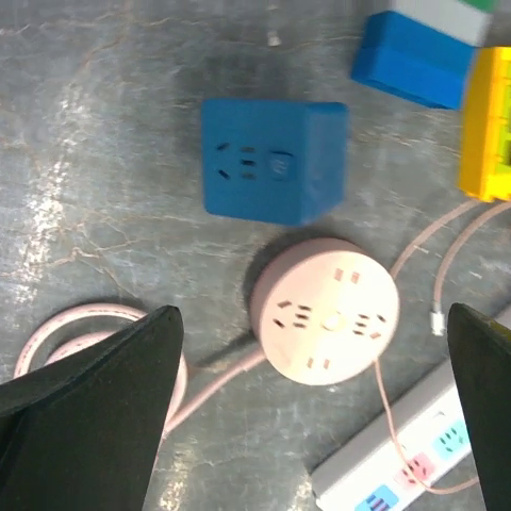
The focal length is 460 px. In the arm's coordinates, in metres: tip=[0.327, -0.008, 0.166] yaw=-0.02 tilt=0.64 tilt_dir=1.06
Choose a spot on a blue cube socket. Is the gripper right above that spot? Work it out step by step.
Blue cube socket: pixel (273, 141)
Going straight down, the gripper lands at: (230, 210)
Offset right in the image ≈ 0.011 m
Offset up in the image ≈ 0.047 m
Image right, in the arm's axes = (cos(yaw), sin(yaw)) = (cos(-0.02), sin(-0.02)) = (1.000, -0.020)
Image up, in the arm's axes = (-sin(yaw), cos(yaw)) = (0.020, 1.000)
Move = offset right · image right + offset up · image up = 0.011 · (1.000, -0.020) + 0.047 · (0.020, 1.000) = (0.012, 0.047) m
Target = tip + move = (0.327, -0.008) + (0.012, 0.047) = (0.339, 0.039) m
Length of the move = √(0.012² + 0.047²) = 0.049 m
Lined up (within 0.02 m)? 0.049 ≥ 0.02, so no
